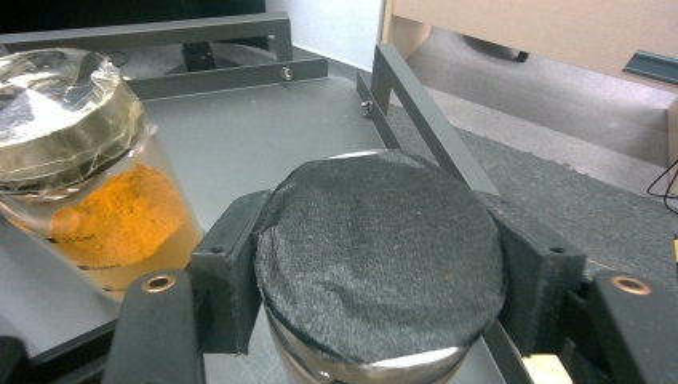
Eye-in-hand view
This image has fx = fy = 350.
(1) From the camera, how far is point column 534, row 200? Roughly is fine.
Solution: 1.28 meters.
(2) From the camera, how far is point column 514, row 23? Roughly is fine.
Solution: 1.26 meters.
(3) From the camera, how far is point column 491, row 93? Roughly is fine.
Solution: 1.70 meters.
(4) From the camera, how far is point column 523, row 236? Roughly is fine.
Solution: 0.07 meters.
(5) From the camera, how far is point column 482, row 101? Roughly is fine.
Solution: 1.66 meters.
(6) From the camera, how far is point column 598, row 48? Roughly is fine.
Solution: 1.15 meters.
